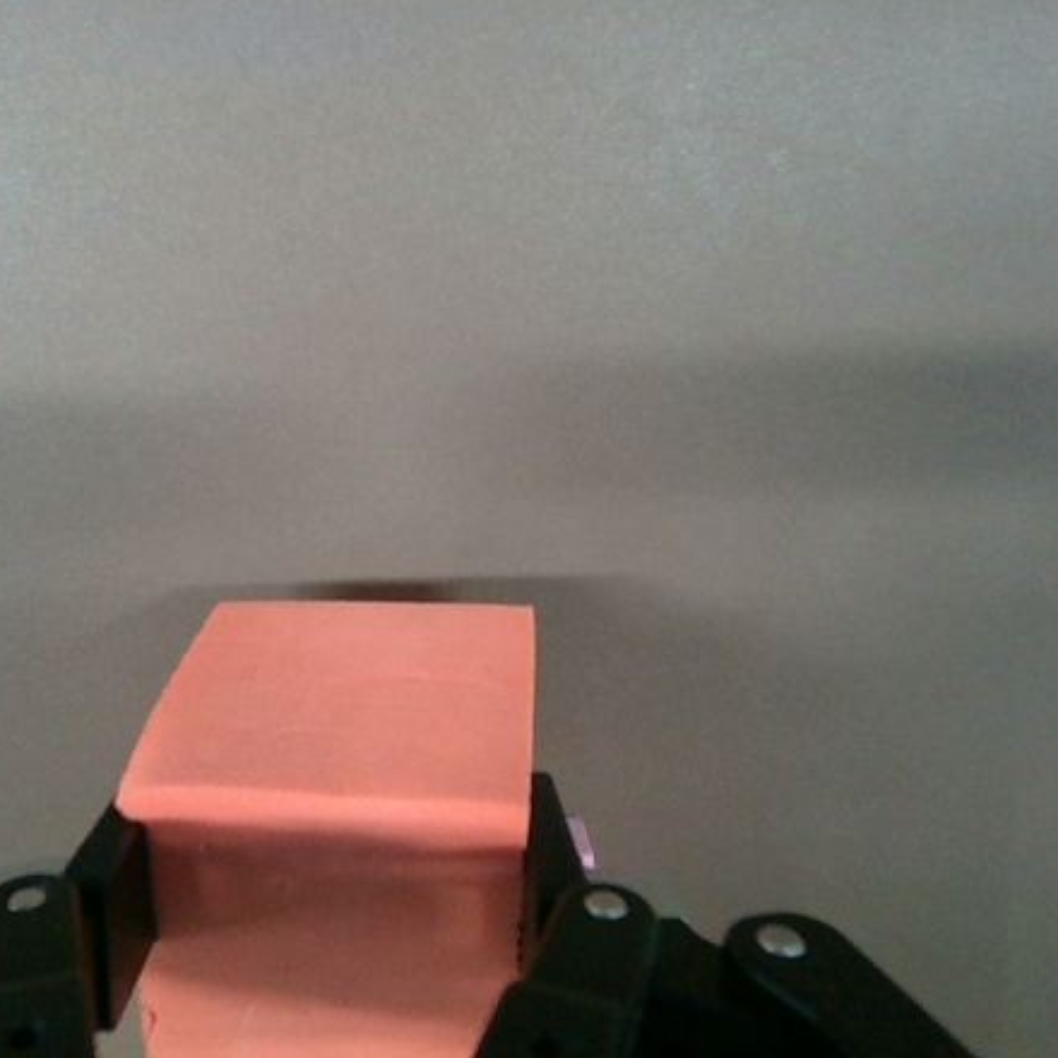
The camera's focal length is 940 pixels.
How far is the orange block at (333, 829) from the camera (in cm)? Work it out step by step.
Actual span ≈ 5.4 cm
Opposite edges: (147, 829), (525, 829)
Apparent span = 525 - 147 = 378 px
Depth = focal length × actual span / apparent span = 940 × 5.4 / 378 = 13.4 cm
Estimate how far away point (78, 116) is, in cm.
19.0
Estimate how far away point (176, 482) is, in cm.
20.6
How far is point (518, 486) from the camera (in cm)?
20.7
